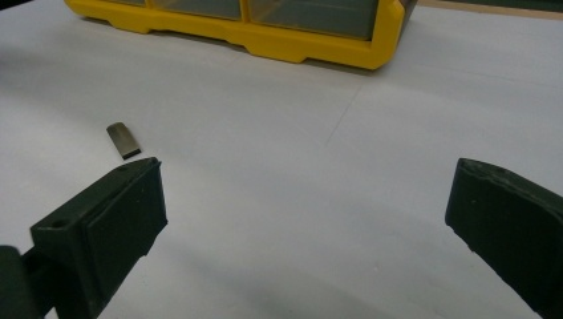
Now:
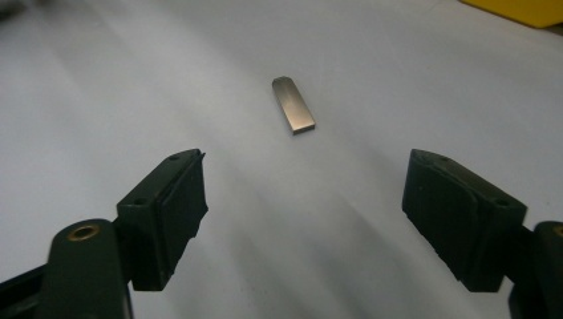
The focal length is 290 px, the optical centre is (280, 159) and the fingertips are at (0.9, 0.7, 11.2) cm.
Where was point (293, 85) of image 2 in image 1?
[124, 127]
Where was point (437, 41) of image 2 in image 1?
[237, 81]
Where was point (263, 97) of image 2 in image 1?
[100, 140]
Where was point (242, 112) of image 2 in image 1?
[81, 153]
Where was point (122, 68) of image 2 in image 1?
out of view
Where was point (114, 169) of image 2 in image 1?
out of view
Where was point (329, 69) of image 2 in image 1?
[155, 111]
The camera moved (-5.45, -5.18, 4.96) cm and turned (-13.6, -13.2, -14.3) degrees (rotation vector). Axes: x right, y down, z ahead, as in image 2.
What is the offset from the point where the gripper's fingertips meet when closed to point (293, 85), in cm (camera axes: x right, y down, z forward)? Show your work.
Match in image 1: (124, 127)
Lens distortion: small
Corrected for the turn = (124, 127) rotated by (13.6, 13.2, 14.3) degrees = (215, 31)
Disparity in x = 215 - 293 = -78 px
Pixels from centre = 215 - 280 = -65 px
Depth = (focal length · move right - pixels from centre · move ahead) / disparity = (290 · (-5.45) - (-65) · 4.96) / (-78) = (-1580.5 - (-322.4)) / (-78) = -1258.1 / (-78) = 16.1 cm
Right of the camera = (x - centre x) · depth / focal length = (293 - 280) · 16.1 / 290 = 0.7 cm
Down from the camera = (y - centre y) · depth / focal length = (85 - 159) · 16.1 / 290 = -4.1 cm
From the fingertips = (right, down, depth) - fingertips = (0.7, -4.1, 16.1) - (0.9, 0.7, 11.2) = (-0.2, -4.8, 4.9) cm
Between the fingers? no
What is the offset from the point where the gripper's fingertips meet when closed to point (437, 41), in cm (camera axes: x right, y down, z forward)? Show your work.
Match in image 1: (237, 81)
Lens distortion: small
Corrected for the turn = (237, 81) rotated by (13.6, 13.2, 14.3) degrees = (335, 0)
Disparity in x = 335 - 437 = -102 px
Pixels from centre = 335 - 280 = 55 px
Depth = (focal length · move right - pixels from centre · move ahead) / disparity = (290 · (-5.45) - 55 · 4.96) / (-102) = (-1580.5 - 272.8) / (-102) = -1853.3 / (-102) = 18.2 cm
Right of the camera = (x - centre x) · depth / focal length = (437 - 280) · 18.2 / 290 = 9.9 cm
Down from the camera = (y - centre y) · depth / focal length = (41 - 159) · 18.2 / 290 = -7.4 cm
From the fingertips = (right, down, depth) - fingertips = (9.9, -7.4, 18.2) - (0.9, 0.7, 11.2) = (9.0, -8.1, 7.0) cm
Between the fingers? no
